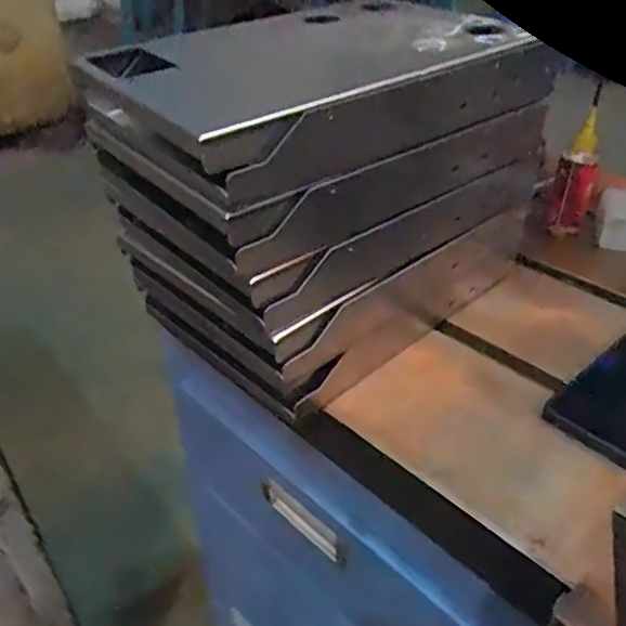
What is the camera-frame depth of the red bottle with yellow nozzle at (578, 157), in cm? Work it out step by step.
Edge pixels: (601, 81), (558, 236)
Actual size across the view ≈ 17.4 cm
Size in the image = sqrt((601 - 558)^2 + (236 - 81)^2) = 161 px
Focal length ≈ 620 px
Depth = focal length * actual size / size in the image = 620 * 17.4 / 161 = 67.0 cm
